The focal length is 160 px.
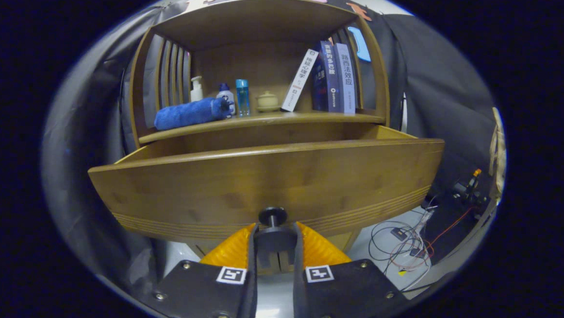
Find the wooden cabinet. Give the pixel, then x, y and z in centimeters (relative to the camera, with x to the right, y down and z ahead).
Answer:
(259,73), at (-8.4, -37.8, 52.7)

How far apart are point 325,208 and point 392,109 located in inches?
39.03

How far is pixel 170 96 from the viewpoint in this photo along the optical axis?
34.7cm

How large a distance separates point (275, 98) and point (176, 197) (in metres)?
0.443

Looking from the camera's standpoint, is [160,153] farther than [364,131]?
No

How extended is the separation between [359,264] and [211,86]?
0.675 meters

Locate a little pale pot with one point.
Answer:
(268, 101)

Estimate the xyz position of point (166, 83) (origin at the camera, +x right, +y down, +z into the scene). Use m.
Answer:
(-0.318, -0.249, 0.304)

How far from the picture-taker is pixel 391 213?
172mm

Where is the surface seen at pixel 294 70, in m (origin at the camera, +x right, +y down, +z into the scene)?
(0.051, -0.405, 0.539)

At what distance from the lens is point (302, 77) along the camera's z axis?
1.310 ft

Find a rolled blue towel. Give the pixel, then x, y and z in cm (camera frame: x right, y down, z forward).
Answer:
(189, 113), at (-19.3, -11.2, 28.0)

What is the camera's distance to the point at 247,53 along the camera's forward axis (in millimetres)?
484

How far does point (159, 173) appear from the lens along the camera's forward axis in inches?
4.65

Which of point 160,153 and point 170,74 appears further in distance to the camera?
point 170,74

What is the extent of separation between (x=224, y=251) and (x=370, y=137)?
363mm

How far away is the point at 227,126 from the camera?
25.2cm

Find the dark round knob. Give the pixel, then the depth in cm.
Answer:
(273, 215), 13.6 cm

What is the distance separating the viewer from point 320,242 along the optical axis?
0.099 meters

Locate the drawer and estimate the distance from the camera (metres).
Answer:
(264, 180), 0.132 metres

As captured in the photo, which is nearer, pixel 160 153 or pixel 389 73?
pixel 160 153

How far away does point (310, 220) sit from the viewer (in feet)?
0.501

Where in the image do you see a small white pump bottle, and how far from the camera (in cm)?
(196, 89), 43.5 cm
